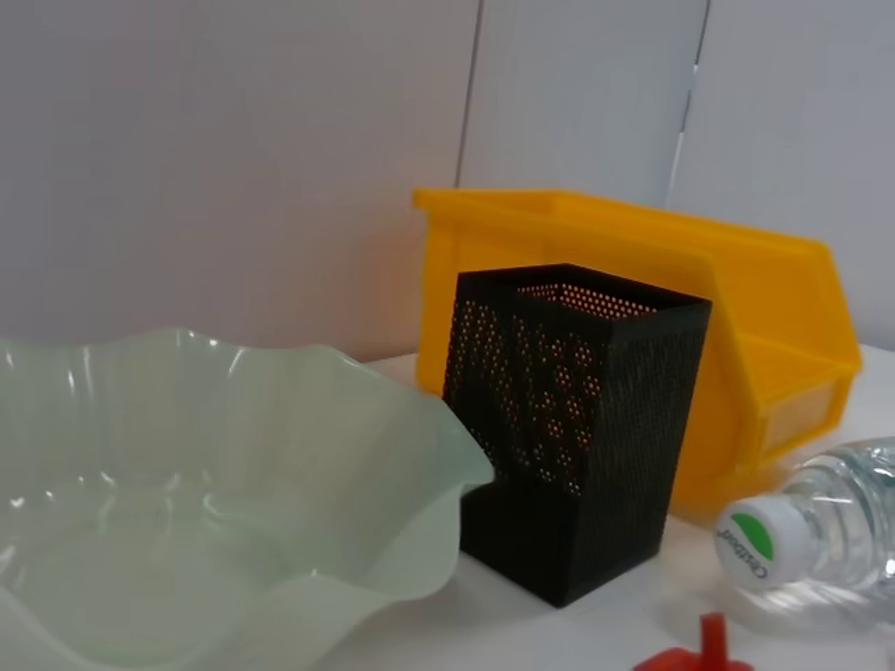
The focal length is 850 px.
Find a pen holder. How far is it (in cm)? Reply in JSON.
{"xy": [574, 421], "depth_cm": 29.2}
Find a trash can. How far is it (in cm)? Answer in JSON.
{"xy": [755, 309], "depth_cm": 48.1}
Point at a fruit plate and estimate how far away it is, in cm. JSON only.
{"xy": [211, 489], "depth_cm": 35.0}
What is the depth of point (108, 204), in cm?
39.3
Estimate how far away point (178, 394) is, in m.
0.358
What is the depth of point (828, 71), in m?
0.792
